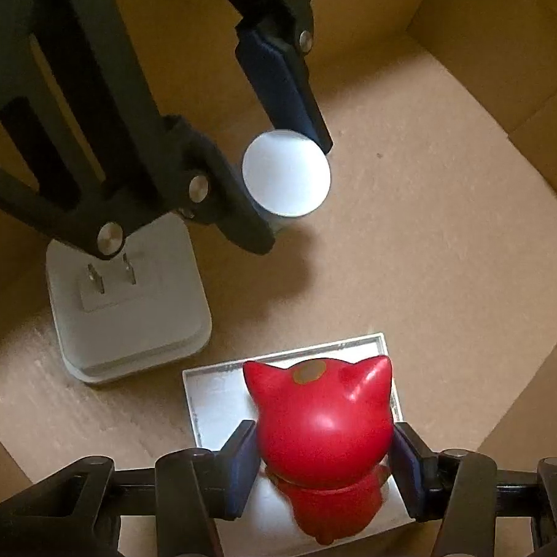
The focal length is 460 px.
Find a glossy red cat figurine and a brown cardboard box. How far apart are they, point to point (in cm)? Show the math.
Glossy red cat figurine: pixel (324, 412), depth ≈ 12.8 cm
Brown cardboard box: pixel (491, 85), depth ≈ 24.4 cm
Gap across the image ≈ 20.1 cm
Depth gap = 24.4 - 12.8 = 11.6 cm
Distance = sqrt(gap across the image^2 + depth gap^2) = sqrt(20.1^2 + 11.6^2) = 23.2 cm
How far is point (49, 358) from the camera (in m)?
0.173
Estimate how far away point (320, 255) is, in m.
0.211
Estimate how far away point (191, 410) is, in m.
0.180
